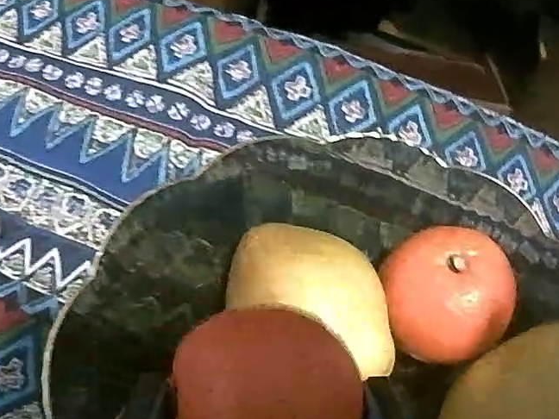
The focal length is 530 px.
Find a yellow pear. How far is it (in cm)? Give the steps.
Position in the image: (309, 287)
Edge pixels: (236, 249), (389, 327)
Size in pixels = sqrt((389 - 236)^2 + (327 - 249)^2) = 172 px
Actual size: about 6.8 cm
Depth = focal length * actual size / size in pixels = 530 * 6.8 / 172 = 21.0 cm
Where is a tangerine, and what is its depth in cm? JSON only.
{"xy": [449, 293], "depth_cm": 20.7}
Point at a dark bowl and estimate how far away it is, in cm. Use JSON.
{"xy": [110, 291], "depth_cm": 21.0}
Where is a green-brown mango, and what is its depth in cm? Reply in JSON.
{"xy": [524, 403], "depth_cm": 17.4}
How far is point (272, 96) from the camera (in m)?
0.30
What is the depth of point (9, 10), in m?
0.30
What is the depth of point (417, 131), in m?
0.30
